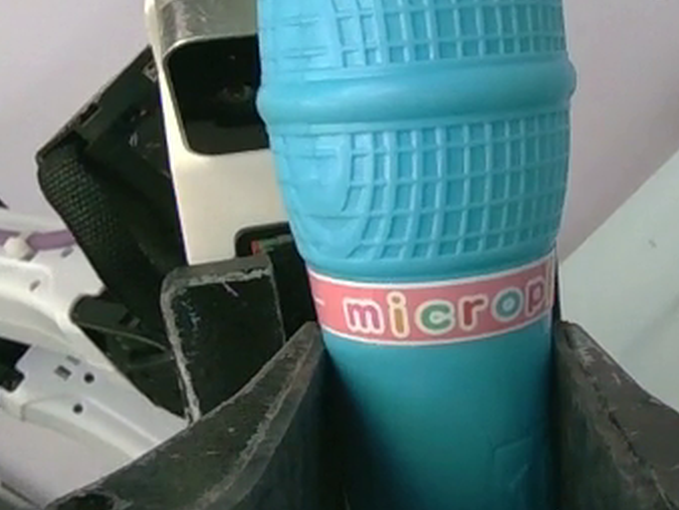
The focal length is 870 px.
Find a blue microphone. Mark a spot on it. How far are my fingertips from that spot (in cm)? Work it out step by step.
Where the fingertips would meet: at (448, 340), depth ≈ 14.9 cm
Blue microphone: at (416, 97), depth ≈ 10.7 cm
Ahead = object depth - fingertip depth = 10.7 - 14.9 = -4.2 cm
Right of the fingertips ≈ -0.4 cm
Down from the fingertips ≈ -3.5 cm
Straight-line distance = sqrt(ahead^2 + right^2 + down^2) = sqrt((-4.2)^2 + (-0.4)^2 + (-3.5)^2) = 5.5 cm
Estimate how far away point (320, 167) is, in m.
0.114
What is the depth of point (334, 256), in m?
0.118
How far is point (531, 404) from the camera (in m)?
0.125
